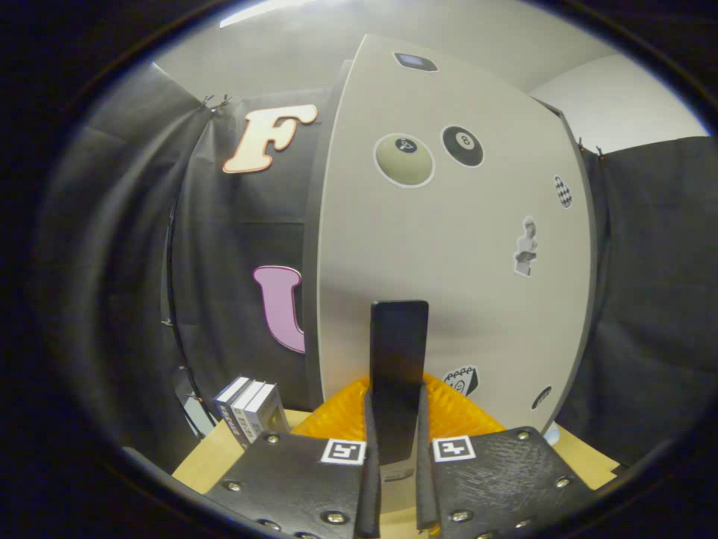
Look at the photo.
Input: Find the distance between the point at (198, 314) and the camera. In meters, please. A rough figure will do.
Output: 0.66 meters
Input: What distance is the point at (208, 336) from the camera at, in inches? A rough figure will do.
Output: 26 inches
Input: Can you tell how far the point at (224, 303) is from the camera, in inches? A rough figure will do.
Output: 26 inches
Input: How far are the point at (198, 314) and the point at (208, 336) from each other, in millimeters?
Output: 84 millimeters
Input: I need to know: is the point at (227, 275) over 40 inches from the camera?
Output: no
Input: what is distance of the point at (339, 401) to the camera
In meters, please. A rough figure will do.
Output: 0.10 meters
